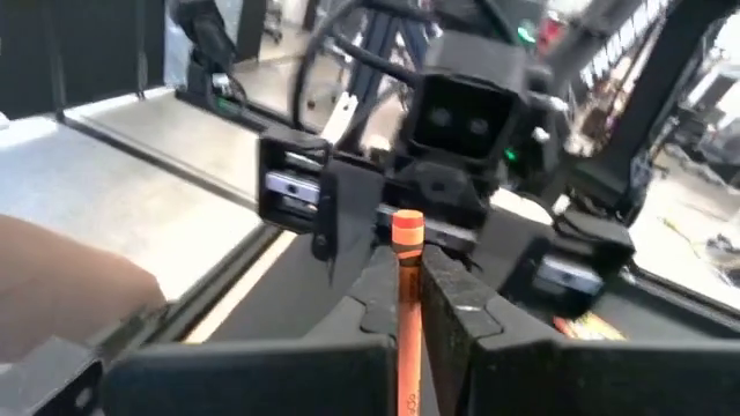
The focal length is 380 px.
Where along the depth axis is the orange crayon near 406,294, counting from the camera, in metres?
About 0.11 meters from the camera.
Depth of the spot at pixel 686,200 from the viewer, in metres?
Estimated at 4.11 meters.
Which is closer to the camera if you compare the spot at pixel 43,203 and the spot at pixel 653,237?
The spot at pixel 43,203 is closer to the camera.
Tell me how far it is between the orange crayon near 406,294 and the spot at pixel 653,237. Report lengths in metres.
About 3.76 meters.
